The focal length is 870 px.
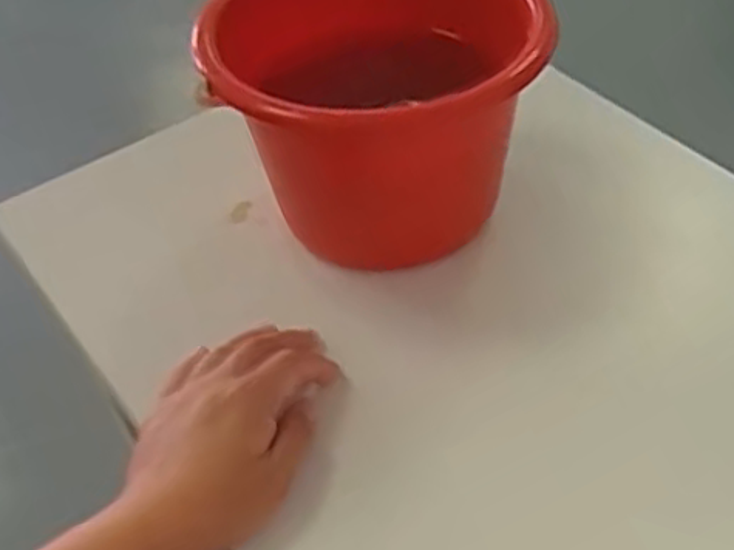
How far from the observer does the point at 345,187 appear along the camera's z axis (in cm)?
45.9

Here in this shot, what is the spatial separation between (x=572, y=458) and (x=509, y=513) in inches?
3.07

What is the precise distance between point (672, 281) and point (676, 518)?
222 millimetres

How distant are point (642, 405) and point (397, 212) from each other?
0.36 meters

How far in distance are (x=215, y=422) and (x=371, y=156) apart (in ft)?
0.50

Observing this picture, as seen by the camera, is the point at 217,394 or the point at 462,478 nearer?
the point at 217,394

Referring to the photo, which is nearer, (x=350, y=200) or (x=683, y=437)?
(x=350, y=200)

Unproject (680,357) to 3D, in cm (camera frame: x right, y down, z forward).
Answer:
(26.0, 6.8, 70.3)

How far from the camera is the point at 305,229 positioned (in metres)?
0.49

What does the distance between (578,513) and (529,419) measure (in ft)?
0.32

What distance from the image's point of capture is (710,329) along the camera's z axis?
2.259 ft

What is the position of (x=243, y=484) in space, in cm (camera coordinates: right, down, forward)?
(-5.5, 9.4, 39.4)

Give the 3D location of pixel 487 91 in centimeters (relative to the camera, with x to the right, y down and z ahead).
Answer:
(6.1, -9.2, 44.1)

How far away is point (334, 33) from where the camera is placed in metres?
0.56

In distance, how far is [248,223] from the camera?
1.894ft

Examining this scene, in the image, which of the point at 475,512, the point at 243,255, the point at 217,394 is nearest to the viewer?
the point at 217,394

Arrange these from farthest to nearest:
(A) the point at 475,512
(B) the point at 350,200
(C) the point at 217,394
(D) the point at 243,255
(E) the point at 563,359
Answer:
(A) the point at 475,512 > (E) the point at 563,359 > (D) the point at 243,255 > (B) the point at 350,200 > (C) the point at 217,394

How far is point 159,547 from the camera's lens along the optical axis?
0.38 meters

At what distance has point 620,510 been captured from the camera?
752 millimetres

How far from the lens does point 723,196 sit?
0.63 m

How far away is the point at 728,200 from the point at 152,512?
46.9 centimetres

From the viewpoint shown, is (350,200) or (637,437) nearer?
(350,200)

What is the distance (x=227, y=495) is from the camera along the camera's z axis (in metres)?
0.39
